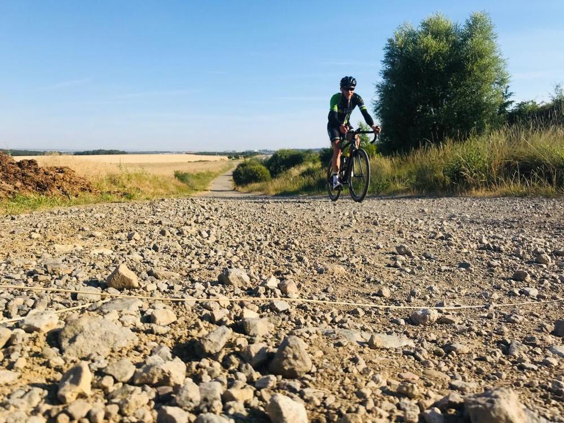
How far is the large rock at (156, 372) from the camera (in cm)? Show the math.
Endpoints: (135, 370), (185, 376)
Actual size ≈ 20.5 cm
Size in the image = √((185 − 135)² + (376 − 370)²) = 50 px
Focal length ≈ 440 px
Depth = focal length × actual size ÷ size in the image = 440 × 20.5 ÷ 50 = 180.4 cm
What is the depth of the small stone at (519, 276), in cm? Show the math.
Endpoints: (512, 275), (530, 276)
Actual size ≈ 14.9 cm
Size in the image = √((530 − 512)² + (276 − 275)²) = 18 px
Depth = focal length × actual size ÷ size in the image = 440 × 14.9 ÷ 18 = 364.2 cm
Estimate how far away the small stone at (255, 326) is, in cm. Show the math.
Endpoints: (243, 327), (268, 327)
Actual size ≈ 13.6 cm
Size in the image = 268 − 243 = 25 px
Depth = focal length × actual size ÷ size in the image = 440 × 13.6 ÷ 25 = 239.4 cm
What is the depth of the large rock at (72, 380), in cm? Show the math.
Endpoints: (87, 362), (62, 403)
Actual size ≈ 17.9 cm
Size in the image = √((87 − 62)² + (403 − 362)²) = 48 px
Depth = focal length × actual size ÷ size in the image = 440 × 17.9 ÷ 48 = 164.1 cm
